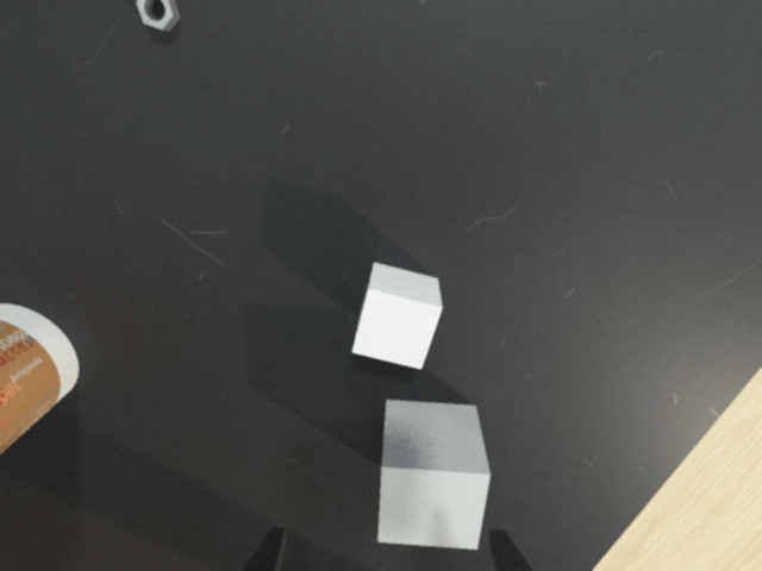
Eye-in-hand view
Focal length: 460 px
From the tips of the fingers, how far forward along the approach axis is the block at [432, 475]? 0.074m
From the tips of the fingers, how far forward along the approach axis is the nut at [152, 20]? 0.113m
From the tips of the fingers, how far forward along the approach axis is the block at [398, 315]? 0.089m
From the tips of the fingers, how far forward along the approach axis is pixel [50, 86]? 0.123m
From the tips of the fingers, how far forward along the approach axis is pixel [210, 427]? 0.131m
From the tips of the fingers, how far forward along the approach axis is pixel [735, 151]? 0.112m
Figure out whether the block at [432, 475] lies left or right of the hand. right
